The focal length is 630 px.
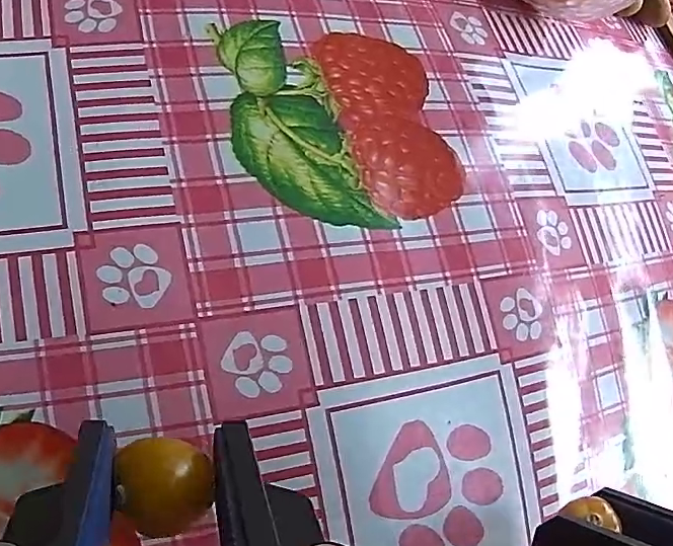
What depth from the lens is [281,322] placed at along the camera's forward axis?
6.81 inches

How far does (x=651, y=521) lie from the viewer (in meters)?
0.16

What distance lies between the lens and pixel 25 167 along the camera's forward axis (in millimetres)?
156

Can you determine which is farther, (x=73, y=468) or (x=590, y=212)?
(x=590, y=212)

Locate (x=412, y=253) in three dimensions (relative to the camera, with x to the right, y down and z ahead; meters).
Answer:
(0.024, -0.006, 0.199)

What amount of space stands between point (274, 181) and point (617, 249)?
15.3 cm

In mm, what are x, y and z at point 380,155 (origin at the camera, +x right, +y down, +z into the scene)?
(16, -39, 207)

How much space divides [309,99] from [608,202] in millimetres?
141

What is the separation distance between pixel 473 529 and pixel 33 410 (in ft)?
0.43

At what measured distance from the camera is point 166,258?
0.541ft

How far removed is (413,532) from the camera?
16.9cm

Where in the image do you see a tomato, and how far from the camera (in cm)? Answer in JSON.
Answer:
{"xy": [165, 484], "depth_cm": 10.5}

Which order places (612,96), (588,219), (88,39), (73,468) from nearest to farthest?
1. (73,468)
2. (88,39)
3. (588,219)
4. (612,96)

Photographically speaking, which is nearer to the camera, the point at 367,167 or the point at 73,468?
the point at 73,468

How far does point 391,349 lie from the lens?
0.605 feet

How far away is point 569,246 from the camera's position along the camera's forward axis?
233 mm

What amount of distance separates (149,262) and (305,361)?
5.1 cm

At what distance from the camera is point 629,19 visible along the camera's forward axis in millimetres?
332
